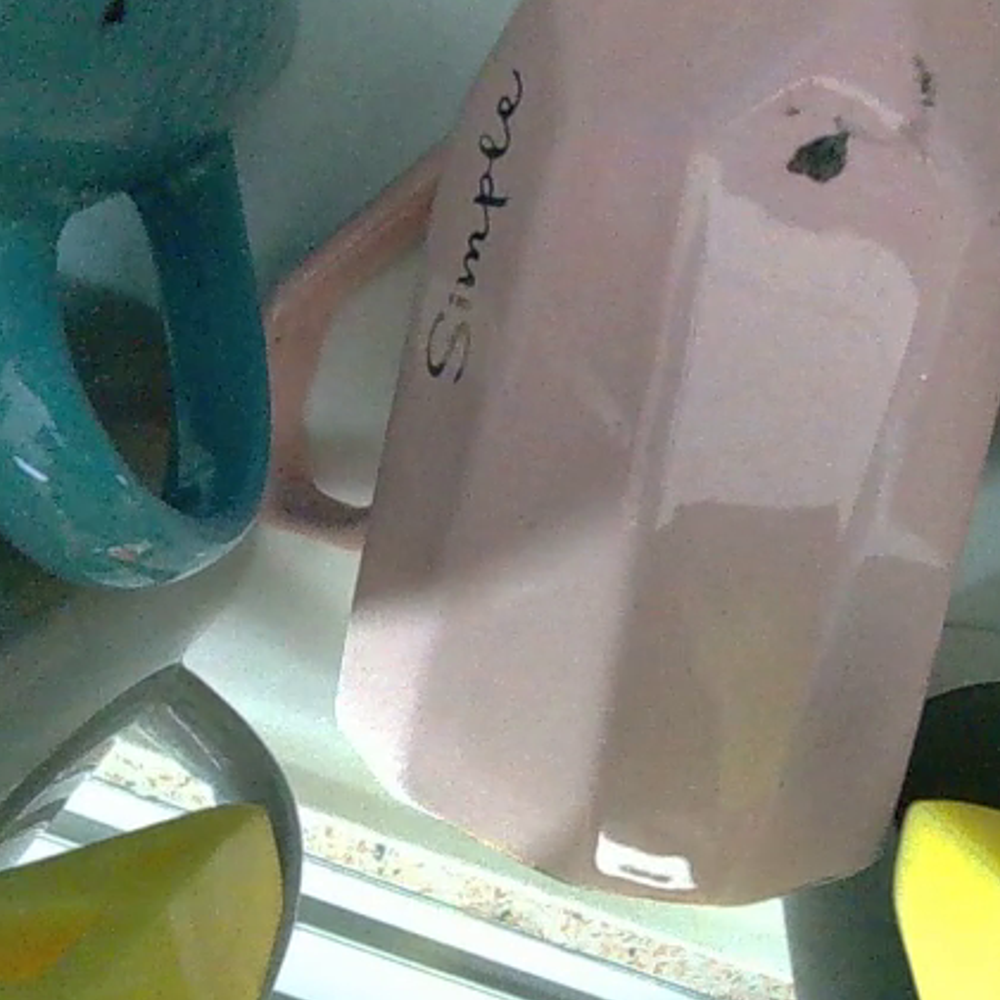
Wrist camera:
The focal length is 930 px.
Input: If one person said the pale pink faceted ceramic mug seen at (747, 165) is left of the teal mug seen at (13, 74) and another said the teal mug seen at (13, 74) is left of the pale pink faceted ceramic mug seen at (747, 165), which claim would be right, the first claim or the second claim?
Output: The second claim.
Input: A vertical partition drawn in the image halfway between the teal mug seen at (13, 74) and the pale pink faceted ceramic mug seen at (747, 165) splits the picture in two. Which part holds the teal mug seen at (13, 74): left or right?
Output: Left.
